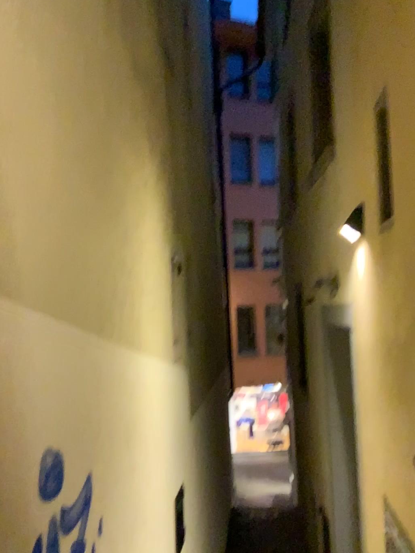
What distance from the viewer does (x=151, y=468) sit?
399 cm

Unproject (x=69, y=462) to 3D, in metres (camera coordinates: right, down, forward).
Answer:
(-0.50, 0.67, 2.31)

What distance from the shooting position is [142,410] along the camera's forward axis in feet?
12.1

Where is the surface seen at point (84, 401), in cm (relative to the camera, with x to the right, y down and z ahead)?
(-49, 49, 255)

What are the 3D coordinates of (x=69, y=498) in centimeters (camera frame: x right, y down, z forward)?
(-48, 77, 223)

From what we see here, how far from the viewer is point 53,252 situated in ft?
7.20

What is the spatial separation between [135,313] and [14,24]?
1.93 m

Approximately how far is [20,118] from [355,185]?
2.99 meters

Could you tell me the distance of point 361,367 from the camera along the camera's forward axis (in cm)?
368

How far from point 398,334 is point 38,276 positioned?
1916 millimetres

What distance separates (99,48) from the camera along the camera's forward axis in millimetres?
3008

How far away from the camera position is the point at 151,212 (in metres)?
4.10

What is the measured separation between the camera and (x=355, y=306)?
432 cm

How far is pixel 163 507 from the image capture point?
14.2 feet

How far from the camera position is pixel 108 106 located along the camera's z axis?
312 cm
